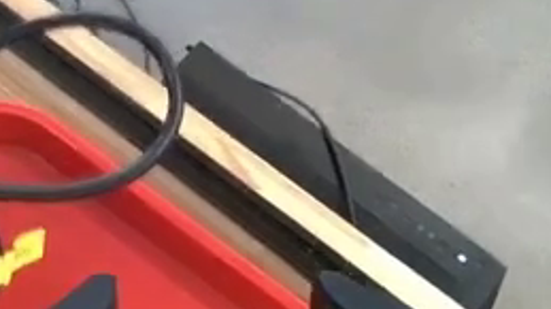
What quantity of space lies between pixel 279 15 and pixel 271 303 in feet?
3.841

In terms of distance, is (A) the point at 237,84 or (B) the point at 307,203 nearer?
(B) the point at 307,203

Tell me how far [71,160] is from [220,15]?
1.111 metres

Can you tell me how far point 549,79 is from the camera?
5.017 ft

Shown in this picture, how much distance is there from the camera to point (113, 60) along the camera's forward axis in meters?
0.461

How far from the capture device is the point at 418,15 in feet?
5.096

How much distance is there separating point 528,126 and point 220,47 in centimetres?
64.0

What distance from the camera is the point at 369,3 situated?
5.092ft

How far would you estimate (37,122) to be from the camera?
1.394ft

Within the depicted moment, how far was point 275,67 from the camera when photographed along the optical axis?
147.2cm

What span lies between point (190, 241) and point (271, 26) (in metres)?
1.136

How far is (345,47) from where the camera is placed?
1.507 m

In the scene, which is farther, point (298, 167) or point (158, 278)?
point (298, 167)

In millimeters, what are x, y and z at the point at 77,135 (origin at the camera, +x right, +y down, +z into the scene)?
(-127, -12, 429)

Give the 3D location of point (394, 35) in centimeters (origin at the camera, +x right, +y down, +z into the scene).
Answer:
(24.2, -25.0, 153.0)

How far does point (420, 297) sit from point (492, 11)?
1.267 m

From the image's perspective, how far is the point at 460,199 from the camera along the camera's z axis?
4.630 ft

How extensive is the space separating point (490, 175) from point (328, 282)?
139.1cm

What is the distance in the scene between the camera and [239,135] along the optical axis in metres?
0.840

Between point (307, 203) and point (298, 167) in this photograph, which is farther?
point (298, 167)

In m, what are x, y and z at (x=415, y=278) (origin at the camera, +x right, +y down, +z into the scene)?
(0.082, 0.075, 0.434)
